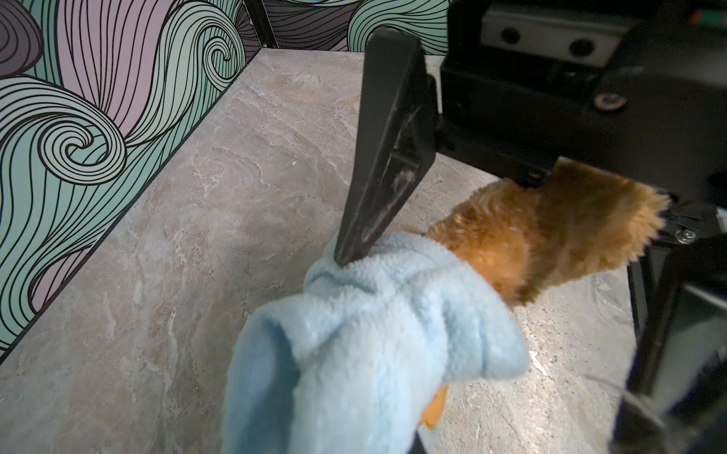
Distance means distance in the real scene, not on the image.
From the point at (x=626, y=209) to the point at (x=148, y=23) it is 0.690 metres.
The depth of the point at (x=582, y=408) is 0.233 metres.
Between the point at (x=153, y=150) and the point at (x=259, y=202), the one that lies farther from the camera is the point at (x=153, y=150).
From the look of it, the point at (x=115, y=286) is 0.370 metres from the camera.
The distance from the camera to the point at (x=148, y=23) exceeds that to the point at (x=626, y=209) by 0.356 metres.
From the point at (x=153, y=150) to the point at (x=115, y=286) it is 0.264 metres.
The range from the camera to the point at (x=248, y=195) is 0.415 metres.
